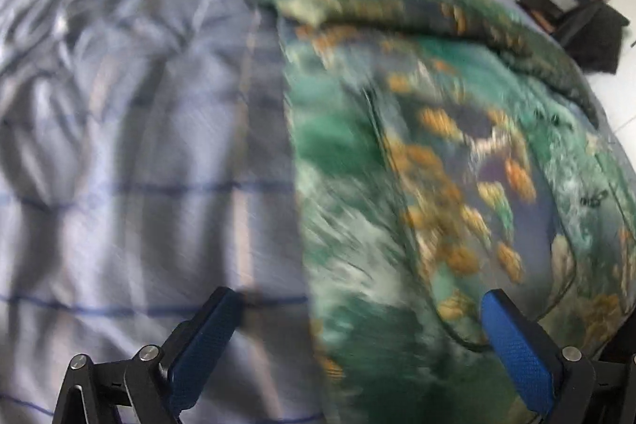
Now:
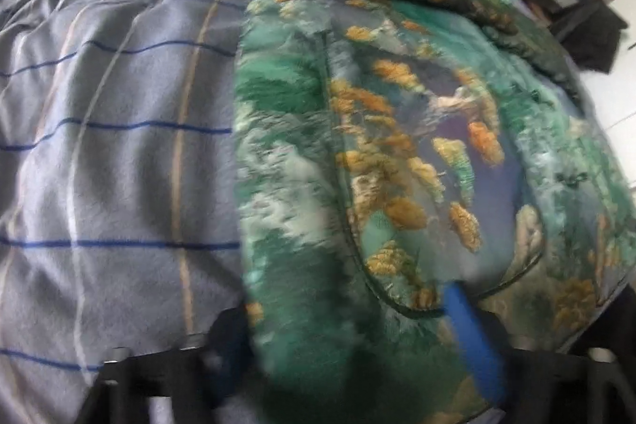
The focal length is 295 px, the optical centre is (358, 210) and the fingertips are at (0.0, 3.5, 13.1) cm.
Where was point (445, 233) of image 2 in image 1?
[495, 273]
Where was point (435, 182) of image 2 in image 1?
[483, 227]
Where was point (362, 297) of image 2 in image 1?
[436, 341]
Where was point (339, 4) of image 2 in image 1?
[375, 49]
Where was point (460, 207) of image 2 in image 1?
[504, 247]
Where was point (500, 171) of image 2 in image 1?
[535, 207]
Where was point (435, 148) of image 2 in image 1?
[479, 193]
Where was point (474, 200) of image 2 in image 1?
[516, 238]
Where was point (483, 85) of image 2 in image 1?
[512, 121]
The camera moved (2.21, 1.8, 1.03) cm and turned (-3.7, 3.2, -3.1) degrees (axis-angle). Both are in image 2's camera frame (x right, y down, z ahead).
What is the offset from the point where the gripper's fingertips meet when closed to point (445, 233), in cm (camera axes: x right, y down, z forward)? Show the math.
Match in image 1: (495, 273)
Lens distortion: too large to triangulate
Estimated depth ≈ 15.1 cm
Right of the camera = (x − centre x) × depth ÷ focal length = (445 − 358) × 15.1 ÷ 295 = 4.5 cm
Down from the camera = (y − centre y) × depth ÷ focal length = (233 − 210) × 15.1 ÷ 295 = 1.2 cm
From the fingertips = (right, down, depth) − fingertips = (4.5, 1.2, 15.1) − (0.0, 3.5, 13.1) = (4.5, -2.3, 2.0) cm
Between the fingers? no
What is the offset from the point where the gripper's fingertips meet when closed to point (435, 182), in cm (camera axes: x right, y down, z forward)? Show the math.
Match in image 1: (483, 227)
Lens distortion: too large to triangulate
Estimated depth ≈ 16.3 cm
Right of the camera ≈ 4.4 cm
Down from the camera ≈ -1.6 cm
From the fingertips = (right, down, depth) − fingertips = (4.4, -1.6, 16.3) − (0.0, 3.5, 13.1) = (4.4, -5.1, 3.2) cm
Between the fingers? no
